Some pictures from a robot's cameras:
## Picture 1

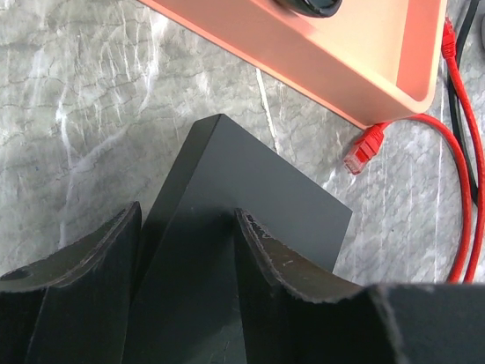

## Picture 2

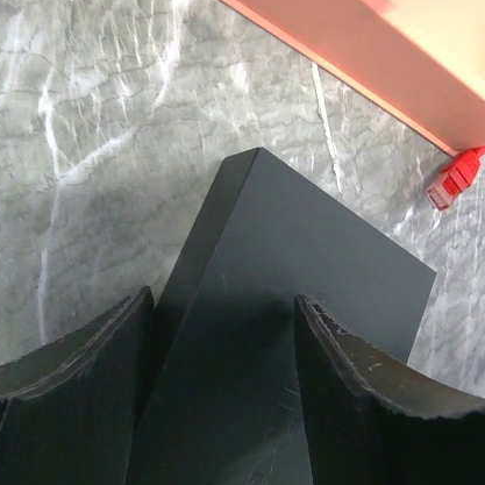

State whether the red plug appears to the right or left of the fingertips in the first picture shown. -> right
